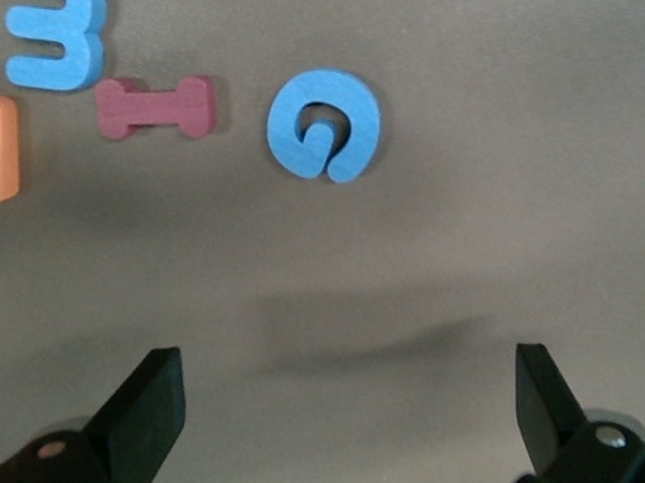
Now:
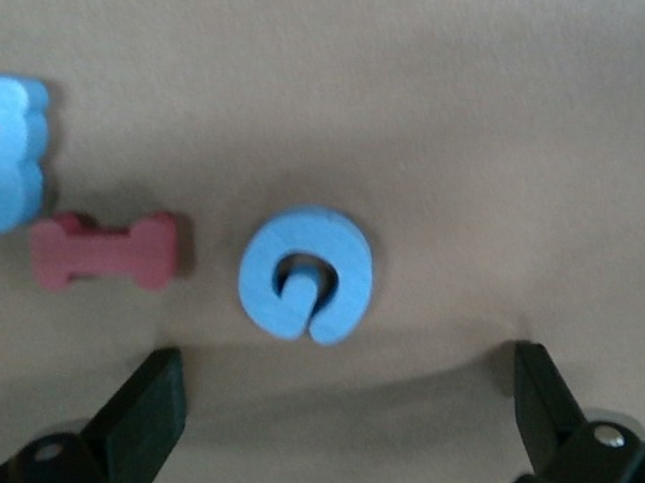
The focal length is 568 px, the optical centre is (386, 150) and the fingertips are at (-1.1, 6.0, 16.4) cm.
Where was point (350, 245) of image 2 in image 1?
[361, 95]
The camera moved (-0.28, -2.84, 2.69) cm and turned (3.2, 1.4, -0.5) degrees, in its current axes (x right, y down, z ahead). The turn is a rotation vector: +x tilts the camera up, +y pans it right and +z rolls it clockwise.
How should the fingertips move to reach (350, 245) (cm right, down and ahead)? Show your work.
In image 1: (361, 95)
Lens distortion: small
Corrected for the turn = (361, 95) rotated by (-3.2, -1.4, 0.5) degrees = (348, 127)
Parallax in y = 127 - 245 = -118 px
Pixels from centre = 127 - 150 = -23 px
Depth = (focal length * move down - pixels from centre * move ahead) / parallax = (568 * (-2.84) - (-23) * 2.69) / (-118) = (-1613.12 - (-61.87)) / (-118) = -1551.25 / (-118) = 13.1 cm
Right of the camera = (x - centre x) * depth / focal length = (350 - 386) * 13.1 / 568 = -0.8 cm
Down from the camera = (y - centre y) * depth / focal length = (245 - 150) * 13.1 / 568 = 2.2 cm
Offset = (right, down, depth) - fingertips = (-0.8, 2.2, 13.1) - (-1.1, 6.0, 16.4) = (0.3, -3.8, -3.3) cm
Between the fingers? no
